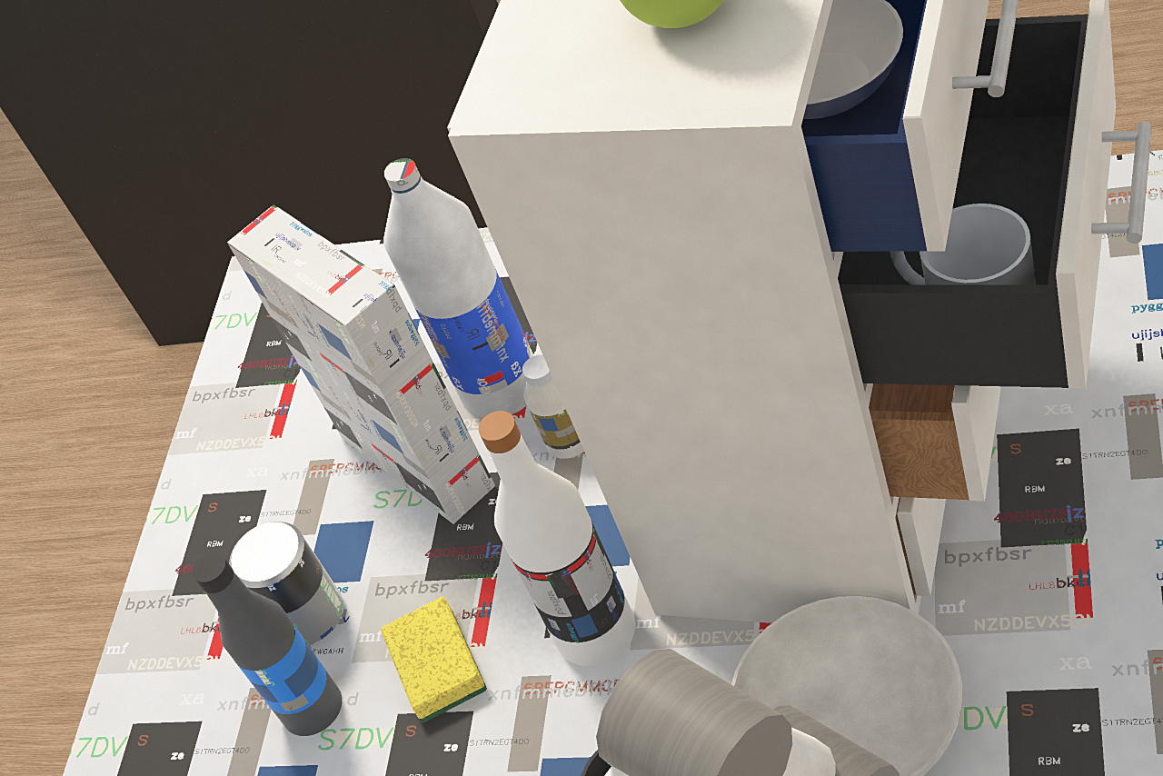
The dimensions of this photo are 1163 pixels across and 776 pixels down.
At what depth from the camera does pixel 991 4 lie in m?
3.200

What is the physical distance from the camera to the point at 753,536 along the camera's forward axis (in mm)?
1511

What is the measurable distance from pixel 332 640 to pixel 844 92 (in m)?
0.738

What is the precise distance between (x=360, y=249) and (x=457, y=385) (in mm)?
320

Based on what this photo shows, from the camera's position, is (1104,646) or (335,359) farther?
(335,359)

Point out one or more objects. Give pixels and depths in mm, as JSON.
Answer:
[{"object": "bottle", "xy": [549, 410], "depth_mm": 1745}]

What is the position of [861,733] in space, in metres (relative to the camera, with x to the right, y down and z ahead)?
(0.233, 0.288, 1.514)

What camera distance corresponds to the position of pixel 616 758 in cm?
112.4

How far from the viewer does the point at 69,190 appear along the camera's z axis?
9.581ft

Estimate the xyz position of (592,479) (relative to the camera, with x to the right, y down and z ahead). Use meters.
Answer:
(0.011, 0.089, 1.774)

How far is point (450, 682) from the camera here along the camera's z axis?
163.2cm

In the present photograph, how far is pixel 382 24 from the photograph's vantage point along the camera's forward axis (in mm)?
2580

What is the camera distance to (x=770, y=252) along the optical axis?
4.047 ft

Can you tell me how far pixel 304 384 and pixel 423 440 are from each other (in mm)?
311

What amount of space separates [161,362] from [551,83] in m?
2.083

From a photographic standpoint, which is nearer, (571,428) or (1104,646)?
(1104,646)

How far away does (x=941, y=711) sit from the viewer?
148.7 cm

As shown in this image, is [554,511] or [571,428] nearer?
[554,511]
